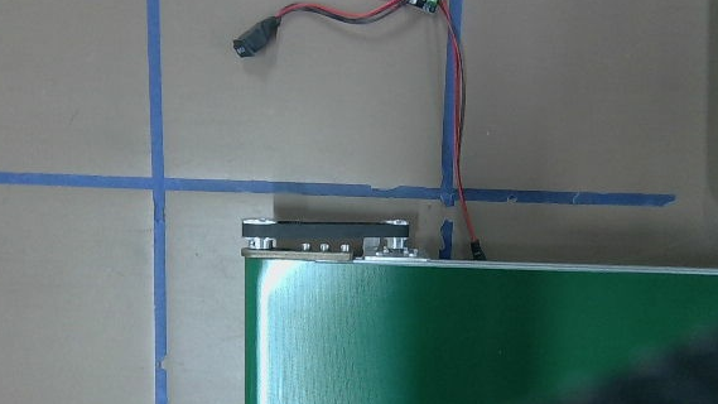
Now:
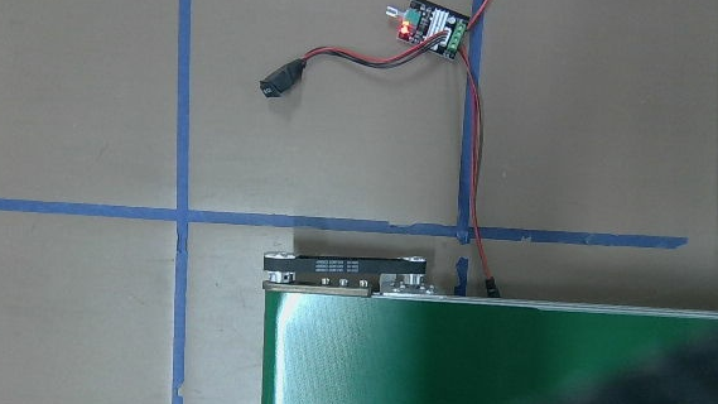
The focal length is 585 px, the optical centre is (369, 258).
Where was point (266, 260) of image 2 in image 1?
[245, 226]
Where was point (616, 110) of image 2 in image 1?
[603, 63]
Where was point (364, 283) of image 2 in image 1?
[345, 247]
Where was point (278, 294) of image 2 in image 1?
[258, 262]
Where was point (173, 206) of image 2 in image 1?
[148, 174]
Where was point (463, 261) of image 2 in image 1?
[448, 224]
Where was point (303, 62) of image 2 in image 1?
[277, 19]
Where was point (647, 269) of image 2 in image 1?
[636, 227]
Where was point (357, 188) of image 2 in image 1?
[338, 151]
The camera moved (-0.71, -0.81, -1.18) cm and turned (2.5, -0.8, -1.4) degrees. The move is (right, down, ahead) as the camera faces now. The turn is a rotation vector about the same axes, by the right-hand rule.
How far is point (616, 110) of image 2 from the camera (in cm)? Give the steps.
Match in image 1: (603, 63)
Lens distortion: small
Without the rotation = (603, 63) rotated by (-2.5, 0.8, 1.4) degrees = (614, 96)
Shift in y = 96 − 110 = -14 px
Pixels from centre = 96 − 258 = -162 px
Depth = (focal length × move down − pixels from centre × move ahead) ÷ shift = (585 × (-0.81) − (-162) × (-1.18)) ÷ (-14) = (-473.85 − 191.16) ÷ (-14) = -665.01 ÷ (-14) = 47.5 cm
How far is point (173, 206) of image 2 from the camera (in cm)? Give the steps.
Match in image 1: (148, 174)
Lens distortion: small
Without the rotation = (148, 174) rotated by (-2.5, 0.8, 1.4) degrees = (160, 195)
Shift in x = 160 − 173 = -13 px
Pixels from centre = 160 − 369 = -209 px
Depth = (focal length × move right − pixels from centre × move ahead) ÷ shift = (585 × (-0.71) − (-209) × (-1.18)) ÷ (-13) = (-415.35 − 246.62) ÷ (-13) = -661.97 ÷ (-13) = 50.9 cm
